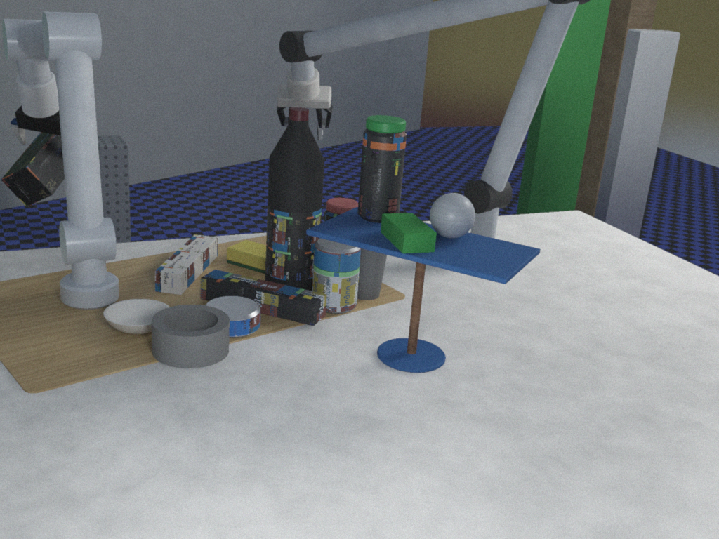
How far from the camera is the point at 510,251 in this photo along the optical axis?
1.147 m

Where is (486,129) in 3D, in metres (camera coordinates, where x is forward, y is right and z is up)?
(6.730, 1.019, 1.120)

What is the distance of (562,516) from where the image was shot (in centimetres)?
90.8

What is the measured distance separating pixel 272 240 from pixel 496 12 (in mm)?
555

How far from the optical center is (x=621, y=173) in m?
2.618

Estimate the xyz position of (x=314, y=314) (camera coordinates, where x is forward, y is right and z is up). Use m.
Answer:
(1.297, -0.070, -0.070)

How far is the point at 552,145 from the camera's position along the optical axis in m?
3.242

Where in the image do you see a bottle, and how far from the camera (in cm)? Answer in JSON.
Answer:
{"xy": [293, 203], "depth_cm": 131.9}

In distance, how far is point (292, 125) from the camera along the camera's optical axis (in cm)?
130.6

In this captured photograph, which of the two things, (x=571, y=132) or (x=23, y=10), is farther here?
(x=23, y=10)

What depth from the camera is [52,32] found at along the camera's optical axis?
1.197 m

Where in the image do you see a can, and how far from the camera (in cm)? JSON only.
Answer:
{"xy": [239, 314], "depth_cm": 124.0}

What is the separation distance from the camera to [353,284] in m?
1.347

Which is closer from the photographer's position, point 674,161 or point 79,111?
point 79,111

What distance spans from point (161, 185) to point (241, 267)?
126.55 inches

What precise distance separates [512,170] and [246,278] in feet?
14.216

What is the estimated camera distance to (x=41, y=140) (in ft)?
5.144

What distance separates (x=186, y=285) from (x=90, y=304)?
16.5cm

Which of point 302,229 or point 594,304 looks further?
point 594,304
